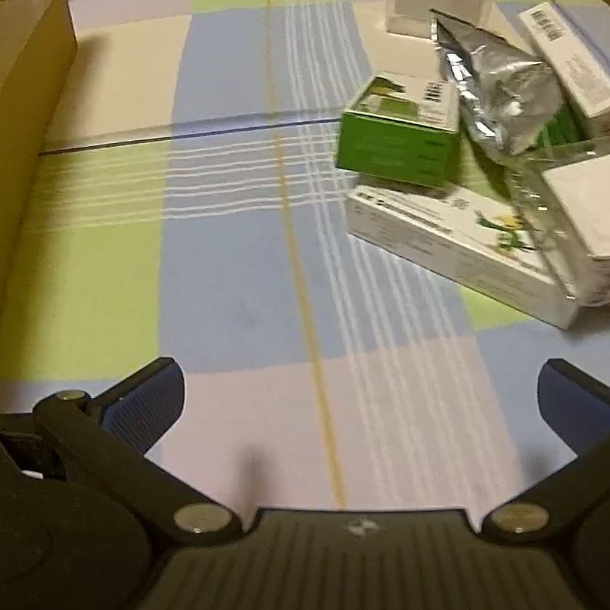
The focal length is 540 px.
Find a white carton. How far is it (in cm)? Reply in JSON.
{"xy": [578, 66], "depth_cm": 29.8}
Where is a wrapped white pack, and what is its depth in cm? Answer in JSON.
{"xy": [609, 209], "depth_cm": 22.9}
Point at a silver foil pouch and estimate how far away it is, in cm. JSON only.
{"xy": [500, 90], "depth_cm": 32.8}
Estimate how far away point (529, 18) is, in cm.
34.3
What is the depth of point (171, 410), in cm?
12.8
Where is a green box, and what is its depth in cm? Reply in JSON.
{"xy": [396, 128], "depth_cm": 25.0}
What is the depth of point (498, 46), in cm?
34.8
